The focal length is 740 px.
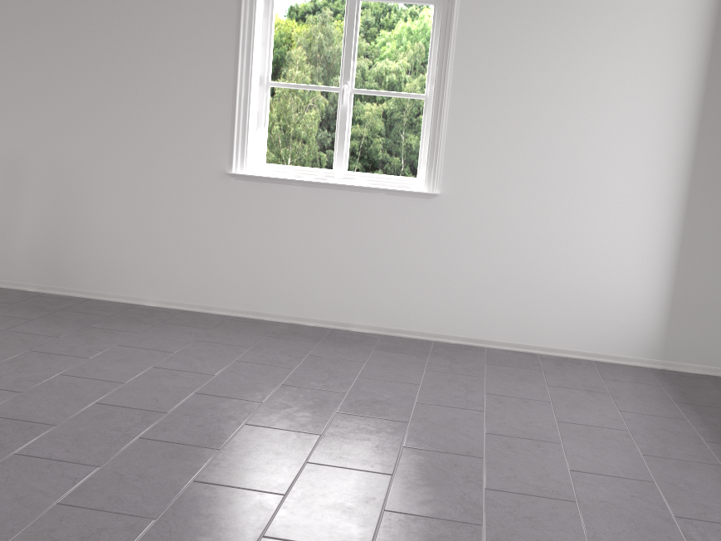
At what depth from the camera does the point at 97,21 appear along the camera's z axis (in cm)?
435

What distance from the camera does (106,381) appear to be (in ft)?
10.4

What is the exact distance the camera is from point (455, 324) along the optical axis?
426 centimetres

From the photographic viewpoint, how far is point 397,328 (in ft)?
14.2

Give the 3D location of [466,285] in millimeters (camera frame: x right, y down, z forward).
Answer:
(612, 88, 4217)

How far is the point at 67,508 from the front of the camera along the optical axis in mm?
2103

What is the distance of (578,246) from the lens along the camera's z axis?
13.4ft

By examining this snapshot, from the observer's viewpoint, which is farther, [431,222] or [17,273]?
[17,273]

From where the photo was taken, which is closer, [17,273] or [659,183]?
[659,183]

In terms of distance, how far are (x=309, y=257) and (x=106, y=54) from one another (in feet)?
5.54

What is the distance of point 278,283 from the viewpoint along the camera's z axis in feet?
14.5

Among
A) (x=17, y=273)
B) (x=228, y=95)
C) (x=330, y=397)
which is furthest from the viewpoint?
(x=17, y=273)

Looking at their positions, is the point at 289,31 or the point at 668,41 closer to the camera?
the point at 668,41

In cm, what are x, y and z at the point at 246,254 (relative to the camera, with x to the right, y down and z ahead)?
(-68, -10, 441)

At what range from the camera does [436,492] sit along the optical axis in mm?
2372

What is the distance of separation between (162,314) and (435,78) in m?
2.09

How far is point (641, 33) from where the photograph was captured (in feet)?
12.6

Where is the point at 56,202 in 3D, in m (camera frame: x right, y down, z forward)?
(-1.86, -0.41, 4.57)

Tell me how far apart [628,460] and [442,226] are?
5.97ft

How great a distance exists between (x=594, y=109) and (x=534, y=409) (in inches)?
67.9

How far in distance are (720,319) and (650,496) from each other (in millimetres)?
1904

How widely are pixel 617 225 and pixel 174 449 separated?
2676 mm

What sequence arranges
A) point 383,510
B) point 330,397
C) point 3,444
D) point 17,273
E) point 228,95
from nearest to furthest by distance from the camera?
1. point 383,510
2. point 3,444
3. point 330,397
4. point 228,95
5. point 17,273
